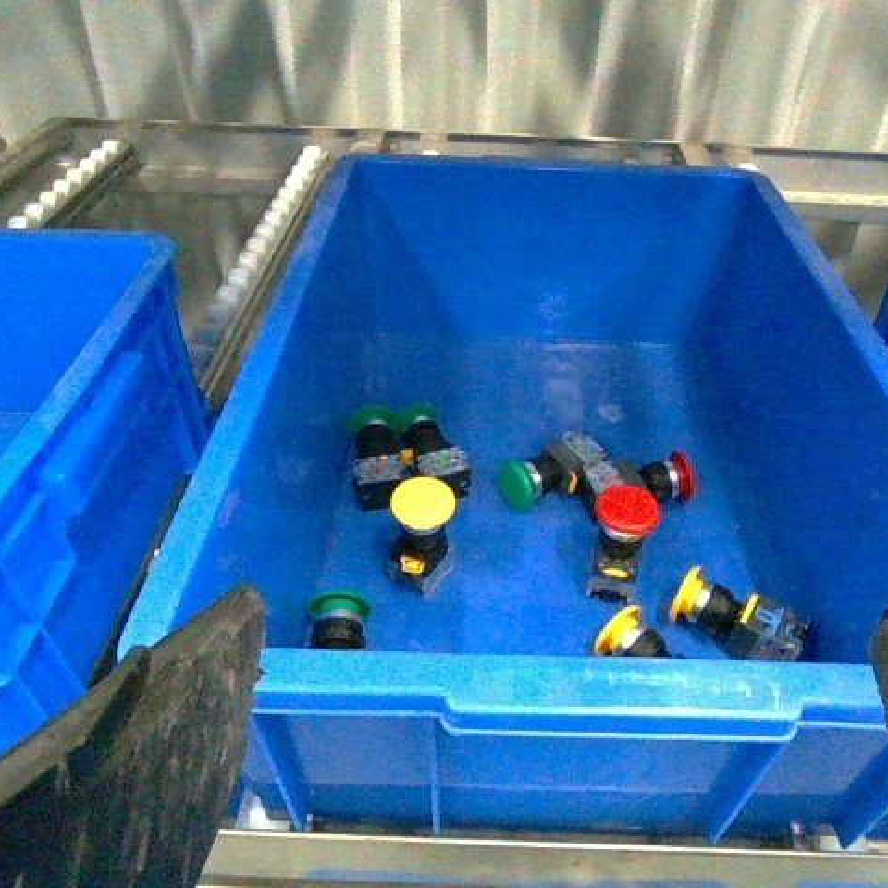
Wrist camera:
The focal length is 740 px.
A list of the two items meant to run from right to left was accidentally written left to right. Which item heads that mistaken list, the yellow button at (422, 500) or the red button at (628, 509)?
a. the red button b. the yellow button
b

If you cut the picture in two and binned the half without the red button at (628, 509), which half, left or right, did you bin?
a. left b. right
a

